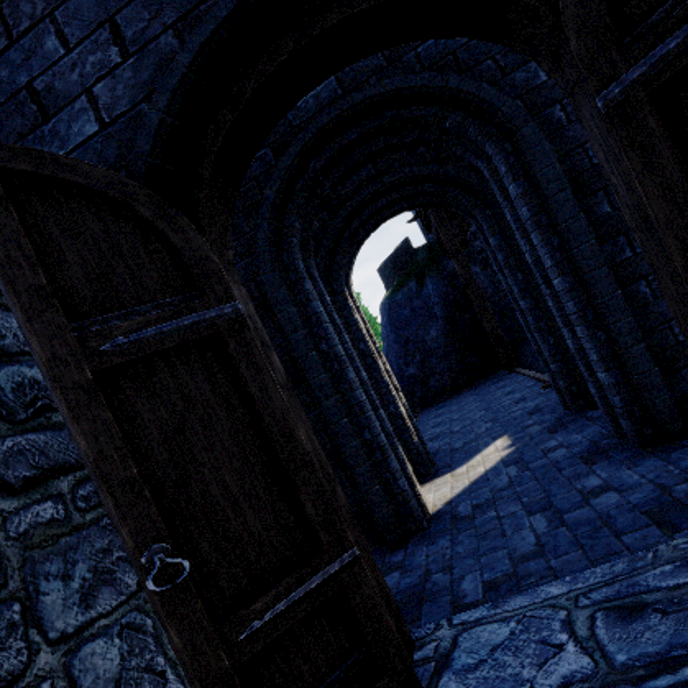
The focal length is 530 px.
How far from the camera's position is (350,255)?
6790 millimetres

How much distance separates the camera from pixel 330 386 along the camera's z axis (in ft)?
13.9

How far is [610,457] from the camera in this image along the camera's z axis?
401cm

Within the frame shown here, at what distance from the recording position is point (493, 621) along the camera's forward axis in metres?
2.41

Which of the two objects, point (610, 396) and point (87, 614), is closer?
point (87, 614)

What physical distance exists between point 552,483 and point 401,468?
126cm

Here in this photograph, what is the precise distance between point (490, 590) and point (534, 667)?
2.59 feet

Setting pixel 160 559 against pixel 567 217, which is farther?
pixel 567 217

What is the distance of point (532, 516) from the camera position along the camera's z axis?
11.5ft

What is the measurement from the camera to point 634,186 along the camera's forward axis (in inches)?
86.0

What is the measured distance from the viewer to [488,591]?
273 centimetres

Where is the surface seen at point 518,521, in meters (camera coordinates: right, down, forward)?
(1.20, 1.24, 3.55)

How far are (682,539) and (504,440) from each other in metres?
3.81

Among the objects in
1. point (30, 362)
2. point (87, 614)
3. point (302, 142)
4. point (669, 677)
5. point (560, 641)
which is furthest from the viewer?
point (302, 142)

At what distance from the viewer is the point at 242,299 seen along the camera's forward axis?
259 centimetres

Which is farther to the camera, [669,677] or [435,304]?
[435,304]

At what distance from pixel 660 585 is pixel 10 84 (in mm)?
3616

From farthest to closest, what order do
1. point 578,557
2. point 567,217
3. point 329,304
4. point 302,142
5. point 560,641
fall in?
point 329,304 > point 302,142 > point 567,217 > point 578,557 > point 560,641

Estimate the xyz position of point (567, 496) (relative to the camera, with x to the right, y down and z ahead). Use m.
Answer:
(1.54, 1.08, 3.60)

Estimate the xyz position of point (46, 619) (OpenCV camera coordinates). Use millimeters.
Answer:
(-1070, 997, 1747)

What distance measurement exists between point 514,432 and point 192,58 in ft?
17.9

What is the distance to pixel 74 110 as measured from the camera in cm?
244

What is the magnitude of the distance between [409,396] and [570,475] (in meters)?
11.6
